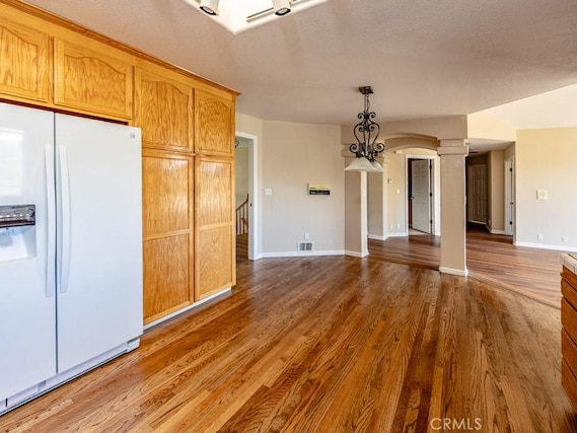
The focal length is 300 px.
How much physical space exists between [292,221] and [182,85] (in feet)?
10.5

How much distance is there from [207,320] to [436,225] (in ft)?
24.0

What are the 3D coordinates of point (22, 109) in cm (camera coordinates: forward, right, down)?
(172, -151, -61)

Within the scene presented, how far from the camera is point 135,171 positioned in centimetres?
230

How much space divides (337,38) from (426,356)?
8.15 ft

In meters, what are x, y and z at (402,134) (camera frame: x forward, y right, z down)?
(4.88, 1.88, -1.36)

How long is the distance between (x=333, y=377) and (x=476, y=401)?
856 mm

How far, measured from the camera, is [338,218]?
18.7 ft

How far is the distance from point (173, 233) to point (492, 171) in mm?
8592

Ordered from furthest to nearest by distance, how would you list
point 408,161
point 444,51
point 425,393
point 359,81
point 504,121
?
1. point 408,161
2. point 504,121
3. point 359,81
4. point 444,51
5. point 425,393

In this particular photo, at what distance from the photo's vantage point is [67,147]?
1904mm

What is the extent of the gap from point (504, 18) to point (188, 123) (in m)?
2.64

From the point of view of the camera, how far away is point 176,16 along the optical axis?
1.99m

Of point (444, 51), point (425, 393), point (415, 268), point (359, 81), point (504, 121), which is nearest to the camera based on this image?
point (425, 393)

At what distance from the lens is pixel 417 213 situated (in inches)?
359

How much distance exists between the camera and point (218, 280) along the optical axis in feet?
11.2

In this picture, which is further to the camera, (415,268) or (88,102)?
(415,268)

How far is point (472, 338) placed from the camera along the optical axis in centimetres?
251

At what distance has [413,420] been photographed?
1624 millimetres

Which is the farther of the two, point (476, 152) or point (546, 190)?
point (476, 152)

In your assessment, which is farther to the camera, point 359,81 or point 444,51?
point 359,81

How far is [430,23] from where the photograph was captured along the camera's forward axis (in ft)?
6.53

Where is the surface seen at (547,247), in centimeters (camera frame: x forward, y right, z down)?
(617, 544, 66)
